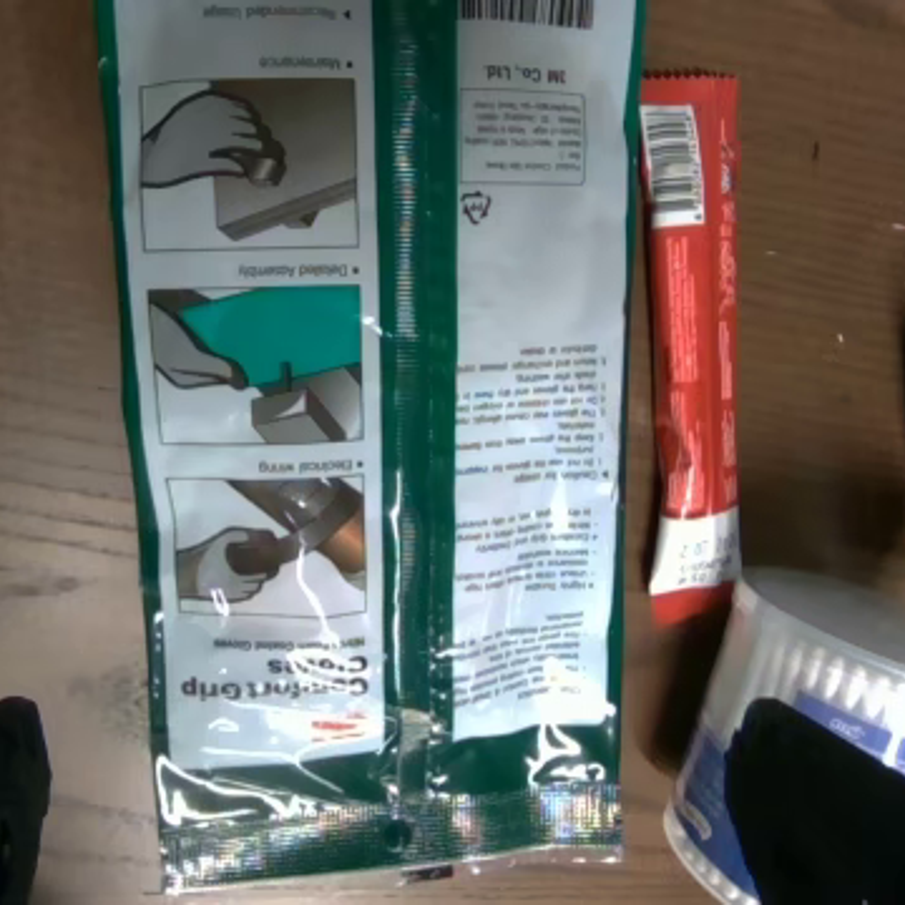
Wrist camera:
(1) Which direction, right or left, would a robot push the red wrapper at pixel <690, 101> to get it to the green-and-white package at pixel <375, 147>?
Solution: Left.
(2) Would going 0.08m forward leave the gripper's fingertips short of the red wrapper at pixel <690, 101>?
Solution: Yes.
